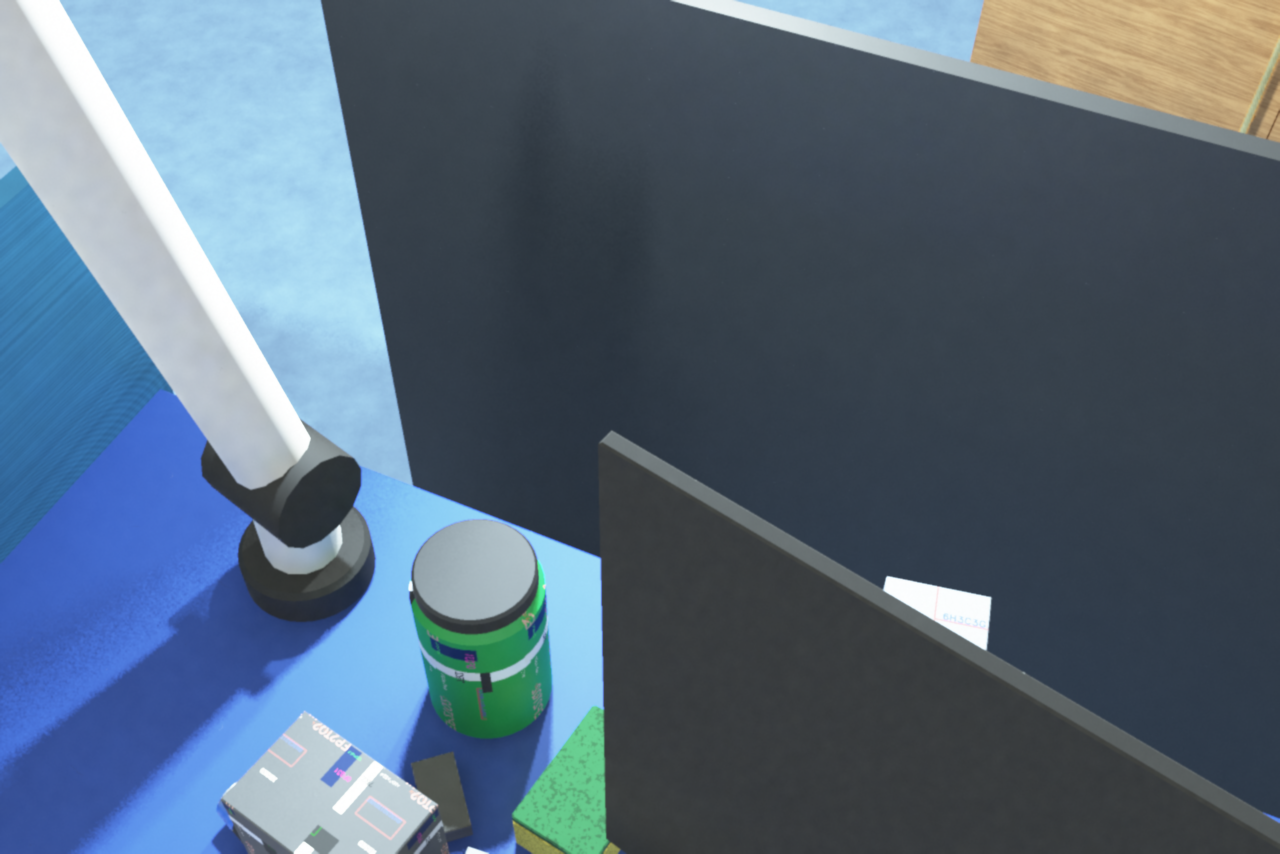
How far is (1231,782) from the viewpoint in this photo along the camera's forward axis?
1.424 metres

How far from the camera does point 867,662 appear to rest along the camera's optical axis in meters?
0.472

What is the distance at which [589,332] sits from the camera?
134.5cm

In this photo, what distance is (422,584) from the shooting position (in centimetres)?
82.3

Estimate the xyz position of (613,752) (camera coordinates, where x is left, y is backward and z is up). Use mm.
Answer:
(13, -668, -159)

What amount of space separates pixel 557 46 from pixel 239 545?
1.533ft

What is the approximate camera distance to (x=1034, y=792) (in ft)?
1.503

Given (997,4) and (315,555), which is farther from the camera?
(997,4)

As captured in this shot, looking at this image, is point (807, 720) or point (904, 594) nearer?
point (807, 720)

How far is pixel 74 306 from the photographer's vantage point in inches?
38.80

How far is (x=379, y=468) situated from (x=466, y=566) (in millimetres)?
1137

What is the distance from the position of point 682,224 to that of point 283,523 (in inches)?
18.61

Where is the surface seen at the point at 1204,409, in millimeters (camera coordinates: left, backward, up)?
(-450, -1088, 14)

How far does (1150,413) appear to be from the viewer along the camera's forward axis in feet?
3.658

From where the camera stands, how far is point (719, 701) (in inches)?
22.10

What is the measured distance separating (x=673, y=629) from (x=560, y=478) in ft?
3.317

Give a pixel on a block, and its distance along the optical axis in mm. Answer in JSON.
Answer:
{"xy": [445, 792], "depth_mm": 875}

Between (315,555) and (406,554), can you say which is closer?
(315,555)
